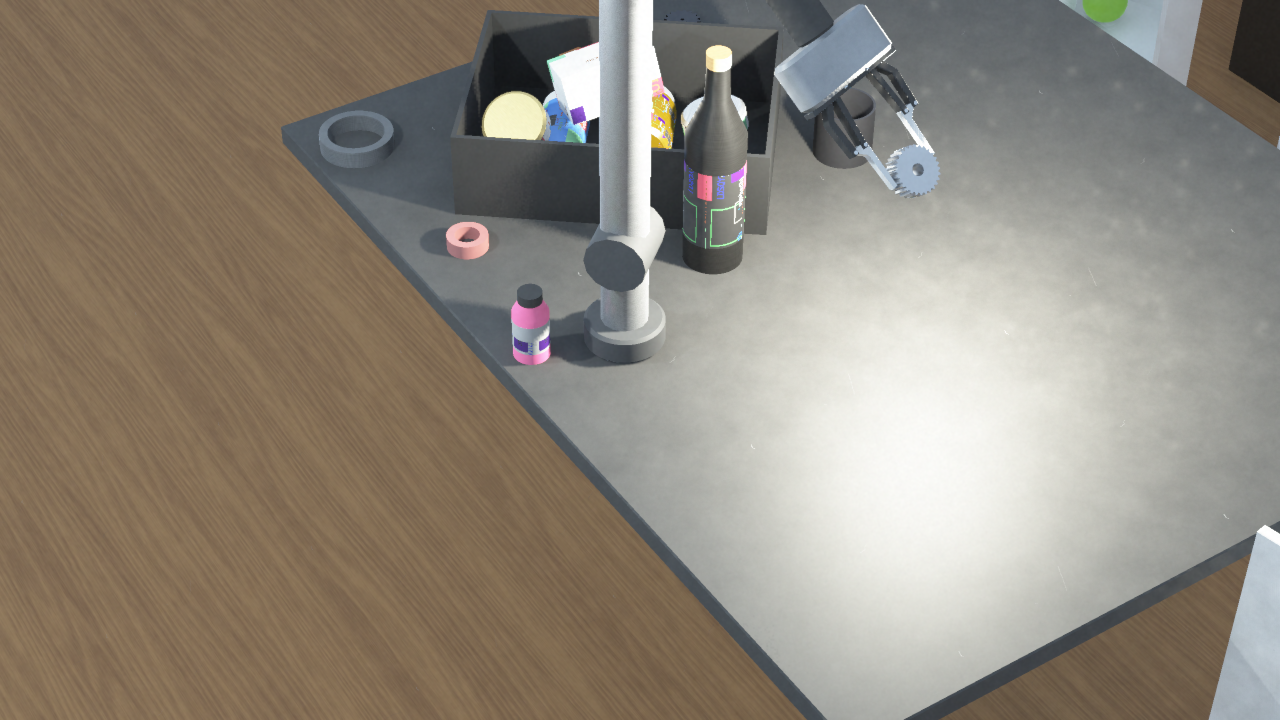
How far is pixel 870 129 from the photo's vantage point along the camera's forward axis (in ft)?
9.701

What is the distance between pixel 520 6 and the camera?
16.585 feet

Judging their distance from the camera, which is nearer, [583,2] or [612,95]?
[612,95]

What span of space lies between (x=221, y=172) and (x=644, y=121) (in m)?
2.259

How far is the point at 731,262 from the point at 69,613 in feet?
4.730

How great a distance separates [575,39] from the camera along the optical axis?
10.022 feet

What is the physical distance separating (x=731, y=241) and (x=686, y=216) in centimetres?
6.4

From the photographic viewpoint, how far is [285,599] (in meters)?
3.679

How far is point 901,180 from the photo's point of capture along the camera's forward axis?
7.925 feet

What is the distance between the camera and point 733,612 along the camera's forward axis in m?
2.374

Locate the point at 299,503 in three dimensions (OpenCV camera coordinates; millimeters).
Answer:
(-580, 245, 3848)

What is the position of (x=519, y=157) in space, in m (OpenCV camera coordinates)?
(-0.151, -0.254, 2.829)

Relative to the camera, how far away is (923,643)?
7.684 ft

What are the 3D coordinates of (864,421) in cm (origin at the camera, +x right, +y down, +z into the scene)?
(25.9, 7.1, 260.2)

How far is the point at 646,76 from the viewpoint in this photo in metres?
2.447

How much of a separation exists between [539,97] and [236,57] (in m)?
1.965

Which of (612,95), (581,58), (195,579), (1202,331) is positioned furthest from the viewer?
(195,579)

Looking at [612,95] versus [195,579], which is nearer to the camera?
[612,95]

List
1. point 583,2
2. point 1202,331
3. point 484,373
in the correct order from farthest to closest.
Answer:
point 583,2 > point 484,373 > point 1202,331

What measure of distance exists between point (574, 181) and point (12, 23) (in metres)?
2.567

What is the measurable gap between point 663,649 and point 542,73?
1.007 metres

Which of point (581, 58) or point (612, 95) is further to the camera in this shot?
point (581, 58)

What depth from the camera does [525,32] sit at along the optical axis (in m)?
3.056
